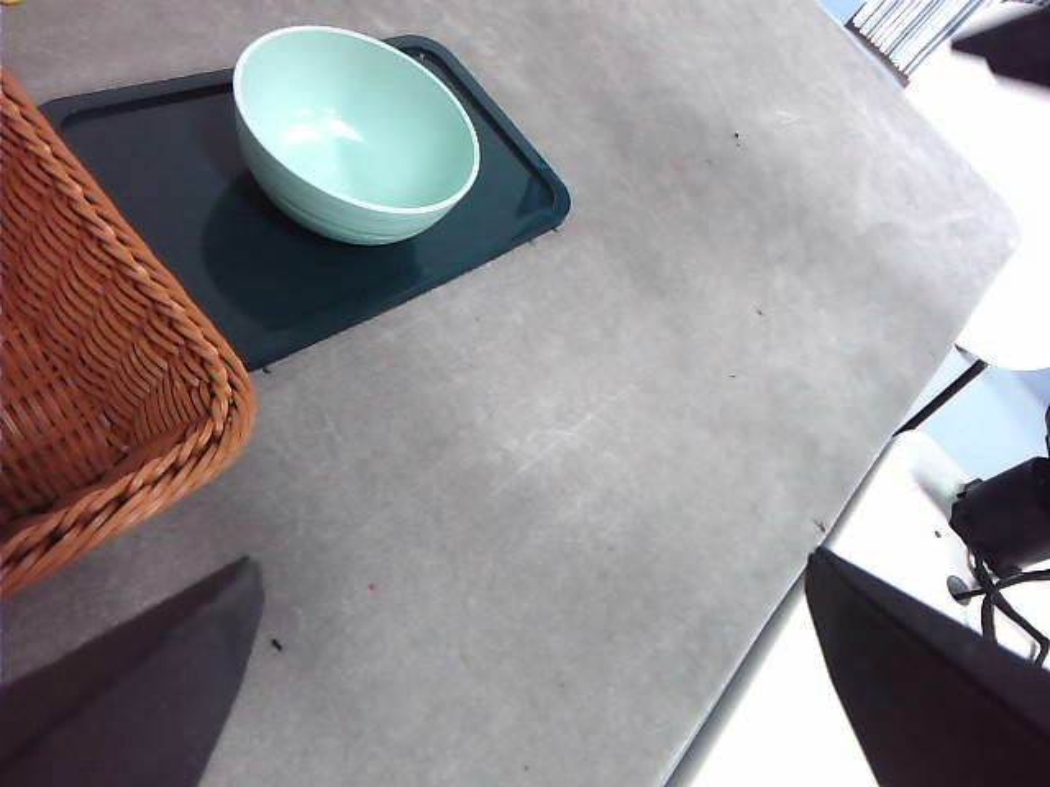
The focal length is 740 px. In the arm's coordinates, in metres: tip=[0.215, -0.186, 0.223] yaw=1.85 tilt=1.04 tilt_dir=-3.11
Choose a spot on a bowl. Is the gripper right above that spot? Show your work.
Bowl: pixel (358, 143)
Going straight down, the gripper lands at: (328, 779)
Offset right in the image ≈ -0.038 m (measured parallel to the ground, though from here the point appears right of the landing spot)
Offset up in the image ≈ 0.324 m
Image right, in the arm's axes = (cos(yaw), sin(yaw)) = (cos(1.85), sin(1.85)) = (-0.276, 0.961)
Image up, in the arm's axes = (-sin(yaw), cos(yaw)) = (-0.961, -0.276)
Move = offset right * image right + offset up * image up = -0.038 * (-0.276, 0.961) + 0.324 * (-0.961, -0.276) = (-0.301, -0.126) m
New position = tip + move = (0.215, -0.186) + (-0.301, -0.126) = (-0.086, -0.312) m
Distance to move = sqrt((-0.301)^2 + (-0.126)^2) = 0.326 m
Lined up (within 0.02 m)? 0.326 >= 0.02, so no
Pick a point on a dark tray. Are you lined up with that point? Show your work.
Dark tray: pixel (279, 287)
Going straight down, the gripper lands at: (328, 779)
Offset right in the image ≈ -0.060 m
Offset up in the image ≈ 0.210 m
Image right, in the arm's axes = (cos(yaw), sin(yaw)) = (cos(1.85), sin(1.85)) = (-0.276, 0.961)
Image up, in the arm's axes = (-sin(yaw), cos(yaw)) = (-0.961, -0.276)
Move = offset right * image right + offset up * image up = -0.060 * (-0.276, 0.961) + 0.210 * (-0.961, -0.276) = (-0.185, -0.116) m
New position = tip + move = (0.215, -0.186) + (-0.185, -0.116) = (0.030, -0.302) m
Distance to move = sqrt((-0.185)^2 + (-0.116)^2) = 0.218 m
Lined up (within 0.02 m)? 0.218 >= 0.02, so no
